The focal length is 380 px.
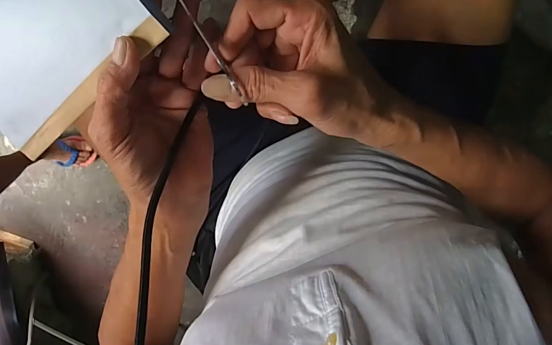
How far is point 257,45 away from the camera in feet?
0.766

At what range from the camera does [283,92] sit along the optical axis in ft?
0.676

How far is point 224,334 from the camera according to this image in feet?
0.797

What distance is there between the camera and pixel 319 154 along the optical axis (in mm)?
367

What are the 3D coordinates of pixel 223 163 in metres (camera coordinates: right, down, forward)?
(-0.067, -0.011, 0.478)

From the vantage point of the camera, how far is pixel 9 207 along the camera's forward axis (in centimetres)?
116.2

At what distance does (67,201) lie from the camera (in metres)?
1.127

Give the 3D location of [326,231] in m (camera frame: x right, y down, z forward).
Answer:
(0.042, 0.048, 0.305)

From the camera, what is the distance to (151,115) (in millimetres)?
252

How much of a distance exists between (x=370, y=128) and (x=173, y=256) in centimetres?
17.8

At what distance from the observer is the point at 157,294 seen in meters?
0.309

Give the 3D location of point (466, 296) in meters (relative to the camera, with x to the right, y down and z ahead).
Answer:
(0.114, 0.071, 0.192)

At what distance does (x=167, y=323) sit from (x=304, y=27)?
29.5 centimetres

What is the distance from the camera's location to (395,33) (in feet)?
1.211
